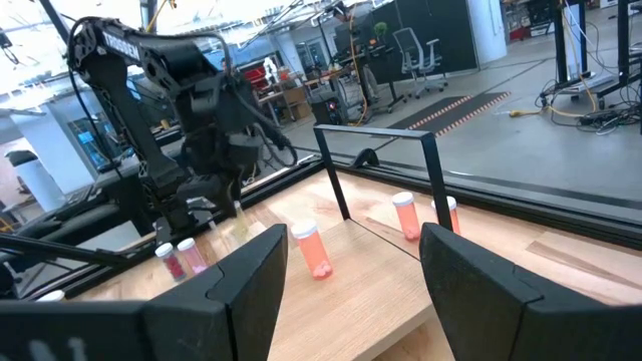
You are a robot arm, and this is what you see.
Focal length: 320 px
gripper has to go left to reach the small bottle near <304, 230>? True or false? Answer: true
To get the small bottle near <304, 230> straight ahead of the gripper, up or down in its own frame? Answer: Down.
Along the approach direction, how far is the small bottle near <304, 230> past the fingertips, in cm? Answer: About 21.5 cm.
